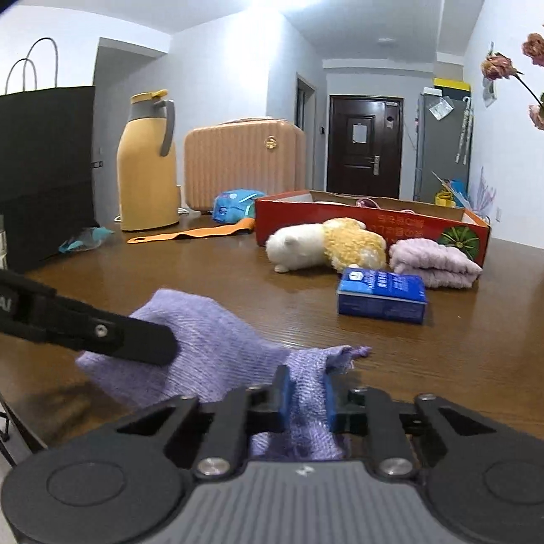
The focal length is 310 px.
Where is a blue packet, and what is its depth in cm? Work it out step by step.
Pixel: (383, 289)
Edge pixels: (337, 289), (426, 300)
Apparent size = sqrt((426 - 337)^2 + (300 - 289)^2) = 90 px
Actual size ≈ 7.3 cm
Depth = focal length * actual size / apparent size = 310 * 7.3 / 90 = 25.1 cm
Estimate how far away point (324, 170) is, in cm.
451.8
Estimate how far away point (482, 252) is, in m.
0.338
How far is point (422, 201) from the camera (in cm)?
282.9
